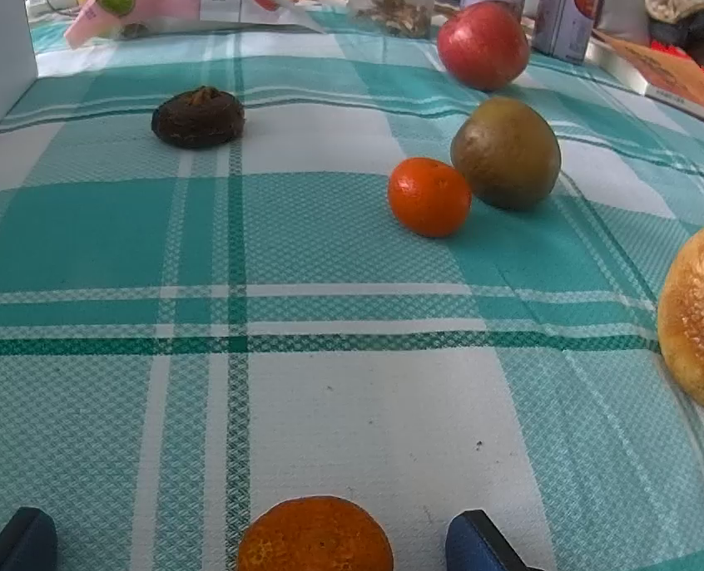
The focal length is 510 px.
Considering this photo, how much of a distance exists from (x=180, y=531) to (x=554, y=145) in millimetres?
202

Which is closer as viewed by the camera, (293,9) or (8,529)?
(8,529)

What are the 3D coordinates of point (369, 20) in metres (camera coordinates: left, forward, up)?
(-0.029, 0.452, 0.257)

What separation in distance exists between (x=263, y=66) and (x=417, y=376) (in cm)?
26.4

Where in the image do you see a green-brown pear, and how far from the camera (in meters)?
[504,151], 0.201 meters

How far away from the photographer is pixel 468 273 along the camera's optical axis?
0.605ft

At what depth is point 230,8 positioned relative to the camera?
38.2 centimetres

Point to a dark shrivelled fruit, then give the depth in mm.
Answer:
(199, 116), 221 mm

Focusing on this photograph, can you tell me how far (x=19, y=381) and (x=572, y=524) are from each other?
6.28 inches

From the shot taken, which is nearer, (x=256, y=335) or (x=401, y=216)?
(x=256, y=335)

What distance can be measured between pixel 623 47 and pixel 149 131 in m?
0.582

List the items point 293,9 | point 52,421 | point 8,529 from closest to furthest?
point 8,529
point 52,421
point 293,9

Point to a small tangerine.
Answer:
(429, 197)

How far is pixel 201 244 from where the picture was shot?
17.6cm

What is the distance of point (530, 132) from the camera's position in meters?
0.201

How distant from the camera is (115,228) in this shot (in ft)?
0.587

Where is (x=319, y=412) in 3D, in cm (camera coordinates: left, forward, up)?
(0.8, 13.2, -3.3)

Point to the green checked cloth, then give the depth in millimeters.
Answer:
(103, 241), 173 millimeters

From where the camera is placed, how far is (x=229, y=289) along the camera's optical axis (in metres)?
0.162

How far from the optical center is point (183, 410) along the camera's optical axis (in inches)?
4.95

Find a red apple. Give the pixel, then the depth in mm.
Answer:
[483, 43], 316 mm

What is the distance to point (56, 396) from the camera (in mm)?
122
